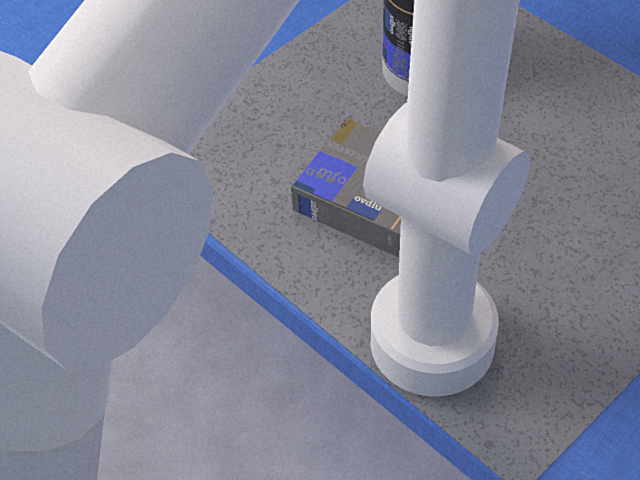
Range to pixel 346,145? Pixel 346,145 sits about 30.7 in away.
pixel 469,346 or pixel 237,102 nearer to camera Pixel 469,346 is closer.
Which of pixel 391,273 or pixel 190,97 is the shorter distance from the camera? Pixel 190,97, I think.
Say whether pixel 357,124 sits closer to the lens than pixel 136,159 does. Yes or no? No
how far apart pixel 391,273 and pixel 469,346 3.8 in or so.
